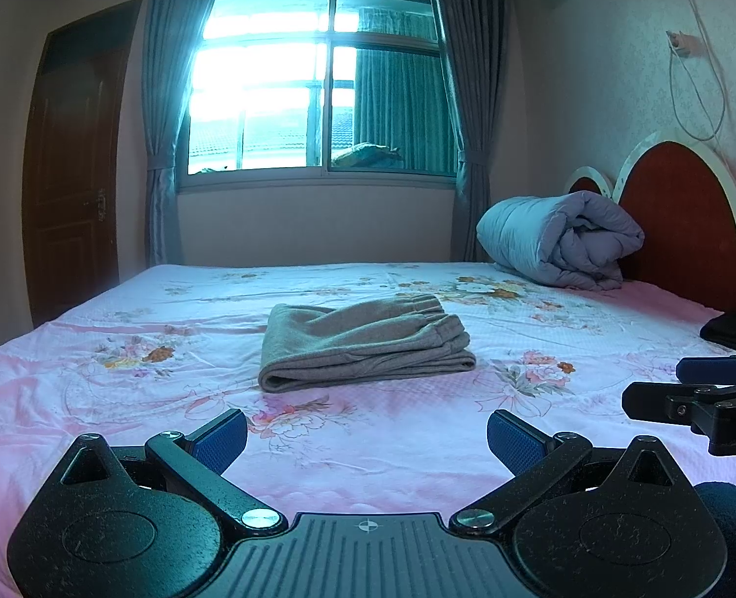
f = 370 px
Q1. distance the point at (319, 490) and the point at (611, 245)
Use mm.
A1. 1215 mm

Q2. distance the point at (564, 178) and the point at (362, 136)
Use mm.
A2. 1138 mm

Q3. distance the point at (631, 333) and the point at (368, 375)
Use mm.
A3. 600 mm

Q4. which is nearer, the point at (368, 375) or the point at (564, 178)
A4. the point at (368, 375)

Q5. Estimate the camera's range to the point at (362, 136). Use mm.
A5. 1969 mm

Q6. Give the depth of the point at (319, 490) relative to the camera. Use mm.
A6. 250 mm

